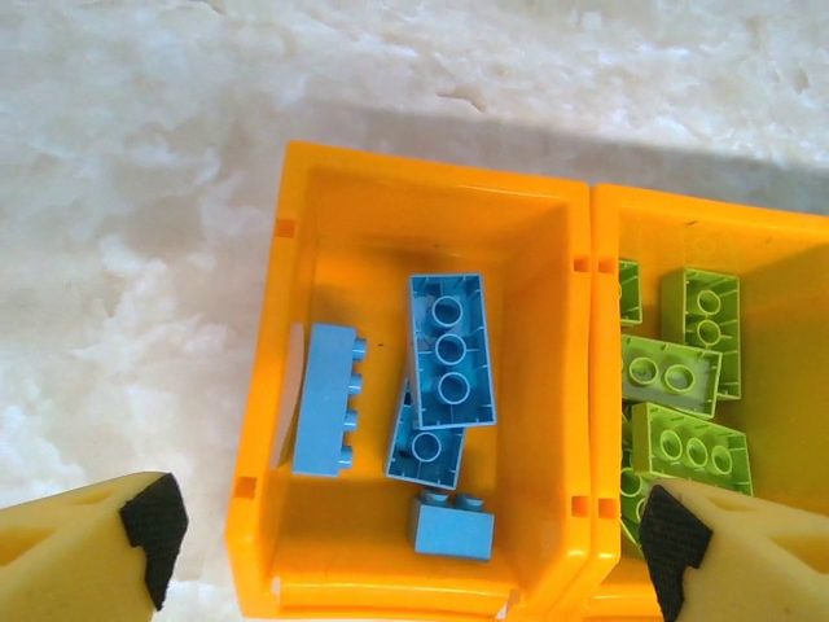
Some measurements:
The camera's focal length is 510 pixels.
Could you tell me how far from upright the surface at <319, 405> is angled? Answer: 89°
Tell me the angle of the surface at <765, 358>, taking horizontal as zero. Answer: 89°
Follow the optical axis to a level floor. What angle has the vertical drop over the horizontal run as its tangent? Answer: 75°
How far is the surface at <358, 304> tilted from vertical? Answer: 89°
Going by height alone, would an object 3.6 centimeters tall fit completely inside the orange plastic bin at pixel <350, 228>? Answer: yes
